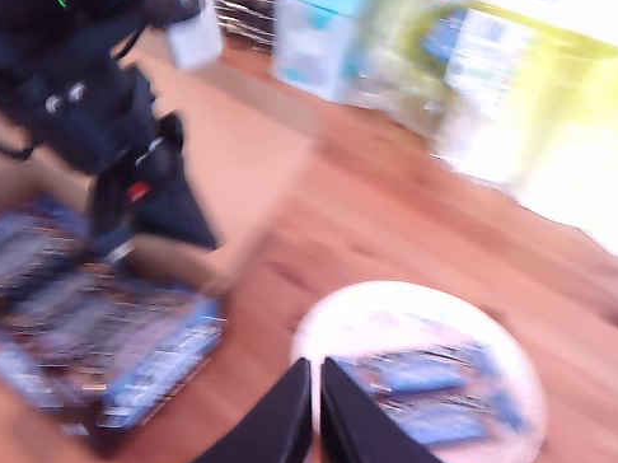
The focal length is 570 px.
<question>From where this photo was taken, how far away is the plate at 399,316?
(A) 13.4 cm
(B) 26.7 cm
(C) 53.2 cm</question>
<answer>(C) 53.2 cm</answer>
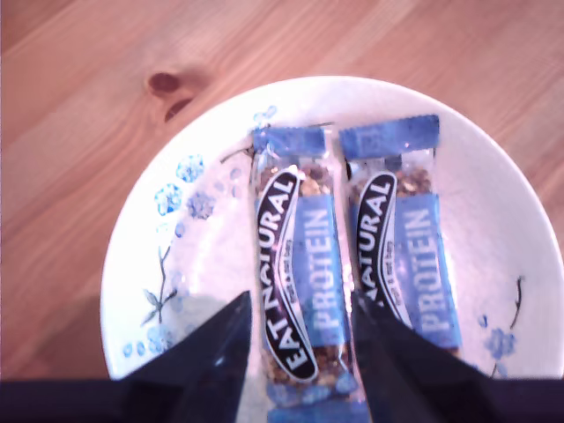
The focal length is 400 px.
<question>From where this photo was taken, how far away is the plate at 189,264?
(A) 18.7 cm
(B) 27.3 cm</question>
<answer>(A) 18.7 cm</answer>
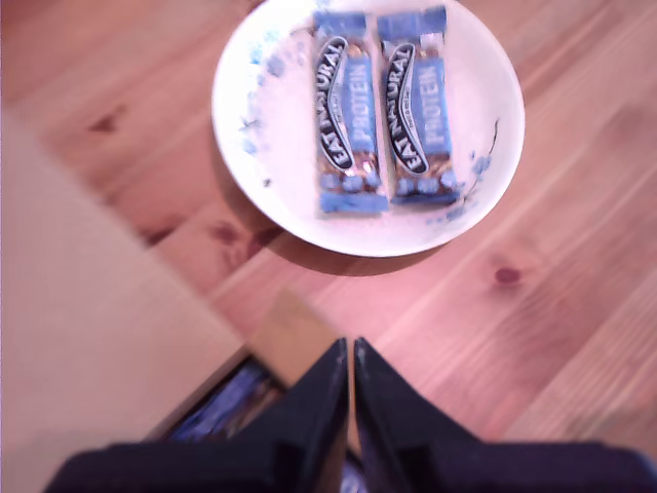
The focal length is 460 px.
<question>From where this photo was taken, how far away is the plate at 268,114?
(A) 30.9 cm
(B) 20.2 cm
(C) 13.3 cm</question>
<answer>(A) 30.9 cm</answer>
